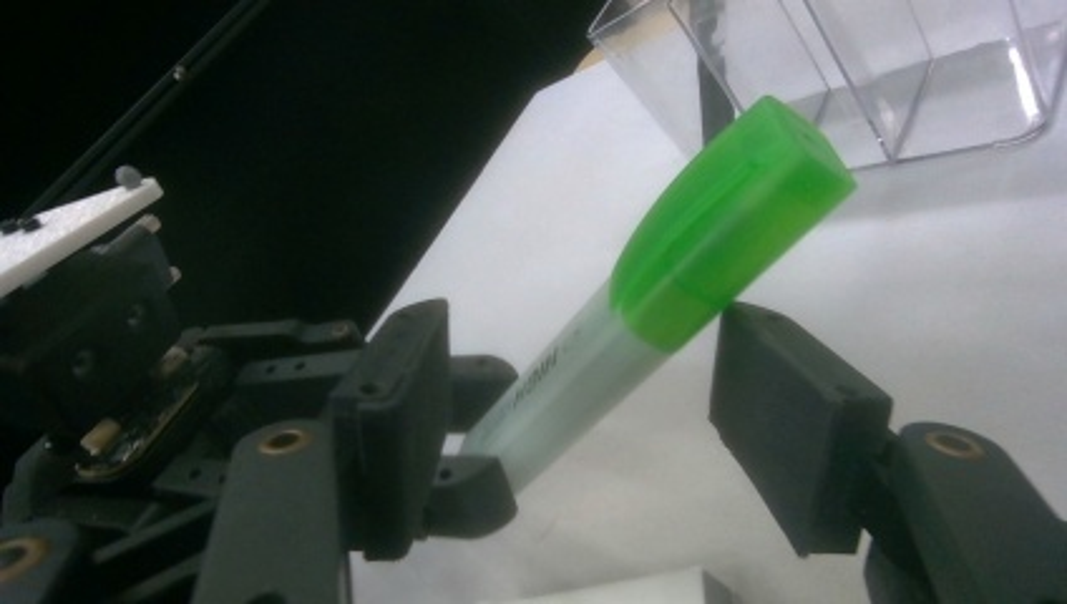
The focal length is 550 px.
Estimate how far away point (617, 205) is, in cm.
33.8
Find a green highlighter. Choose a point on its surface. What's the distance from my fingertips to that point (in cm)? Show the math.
Where the fingertips would meet: pixel (575, 334), depth ~ 11.2 cm
Green highlighter: pixel (766, 182), depth ~ 6.5 cm
Ahead = object depth - fingertip depth = 6.5 - 11.2 = -4.7 cm
Right of the fingertips ~ 1.9 cm
Down from the fingertips ~ -2.1 cm
Distance = sqrt(ahead**2 + right**2 + down**2) = sqrt((-4.7)**2 + 1.9**2 + (-2.1)**2) = 5.5 cm
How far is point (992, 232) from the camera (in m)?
0.166
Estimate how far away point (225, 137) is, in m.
1.074
